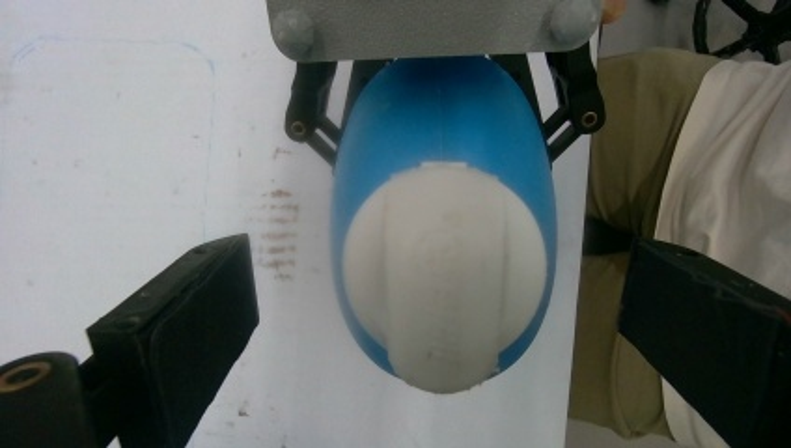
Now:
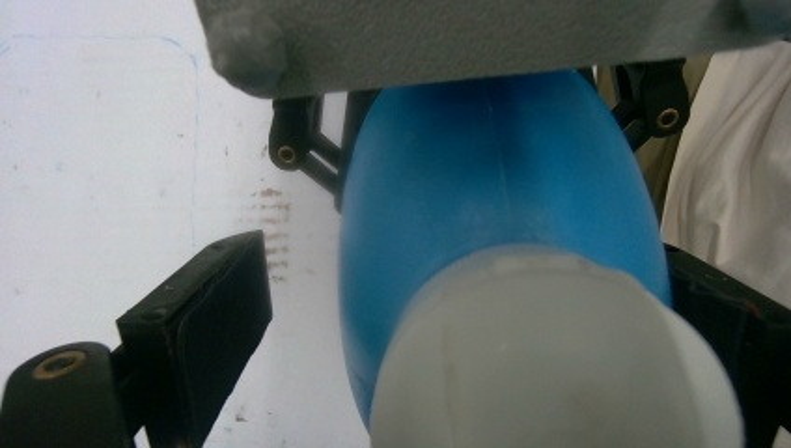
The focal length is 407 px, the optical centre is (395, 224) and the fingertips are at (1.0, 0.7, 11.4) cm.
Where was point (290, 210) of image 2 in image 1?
[298, 210]
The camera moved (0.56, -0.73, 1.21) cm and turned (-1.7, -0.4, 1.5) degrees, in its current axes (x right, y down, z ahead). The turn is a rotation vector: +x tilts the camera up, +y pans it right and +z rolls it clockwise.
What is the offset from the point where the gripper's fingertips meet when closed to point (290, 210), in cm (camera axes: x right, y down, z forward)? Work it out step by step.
In image 1: (298, 210)
Lens distortion: small, but there's too little parallax to triangulate reliably
Estimated depth ≈ 31.1 cm
Right of the camera = (x − centre x) × depth / focal length = (290 − 395) × 31.1 / 407 = -8.0 cm
Down from the camera = (y − centre y) × depth / focal length = (210 − 224) × 31.1 / 407 = -1.1 cm
From the fingertips = (right, down, depth) − fingertips = (-8.0, -1.1, 31.1) − (1.0, 0.7, 11.4) = (-9.0, -1.8, 19.7) cm
Would closing now pinch that exact spot? no
